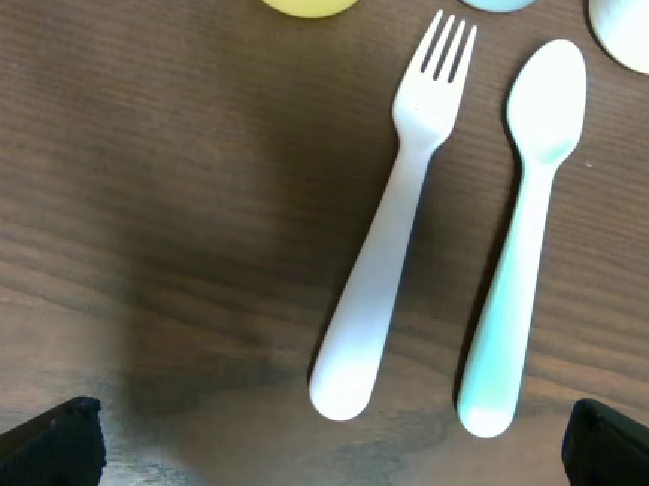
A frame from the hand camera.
Estimate how far from the lens pixel <604, 319> is. Give it in mm. Format: JSON Answer: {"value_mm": 194}
I want to know how far pixel <612, 196> is from the camera. Give it in mm. Format: JSON Answer: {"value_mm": 205}
Ranking pixel <439, 151> and pixel <115, 415> by distance from the camera, which comes out farther? Format: JSON Answer: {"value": "pixel <439, 151>"}
What's the z-distance of pixel <537, 419> from the camera? Give it in mm. Format: JSON Answer: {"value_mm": 183}
